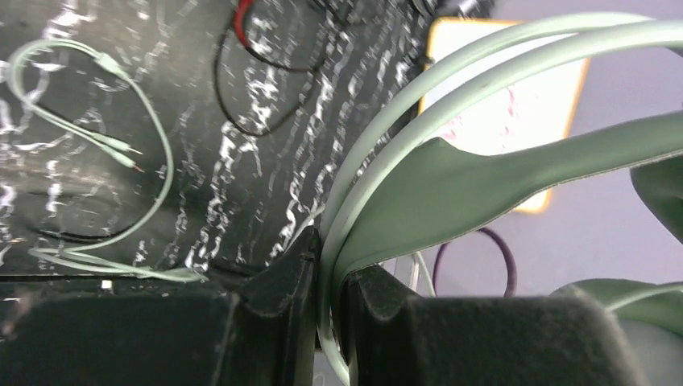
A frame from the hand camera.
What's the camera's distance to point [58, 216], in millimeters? About 346 mm from the camera.
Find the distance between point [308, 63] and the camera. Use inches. I'd estimate 19.7 in.
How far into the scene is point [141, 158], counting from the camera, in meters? Close to 0.384 m.
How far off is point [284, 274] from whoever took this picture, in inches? Its depth is about 3.7 in.
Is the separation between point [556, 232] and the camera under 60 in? Yes.
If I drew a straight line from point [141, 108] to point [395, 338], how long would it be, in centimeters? Just about 40.6 cm.
